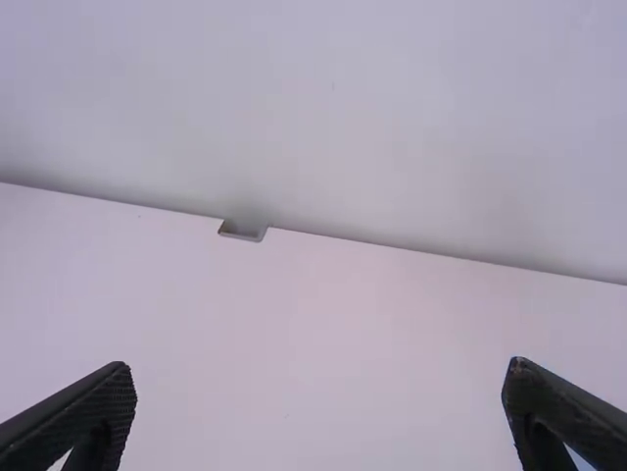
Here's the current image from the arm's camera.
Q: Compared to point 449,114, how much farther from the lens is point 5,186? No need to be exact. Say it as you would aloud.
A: two hundred six millimetres
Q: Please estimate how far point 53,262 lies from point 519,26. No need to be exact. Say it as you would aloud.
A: five hundred seventy-eight millimetres
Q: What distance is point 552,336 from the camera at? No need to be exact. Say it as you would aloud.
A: four hundred sixteen millimetres
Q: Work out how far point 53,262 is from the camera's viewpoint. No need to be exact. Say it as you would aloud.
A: four hundred ninety-one millimetres
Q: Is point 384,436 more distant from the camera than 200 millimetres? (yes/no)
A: yes
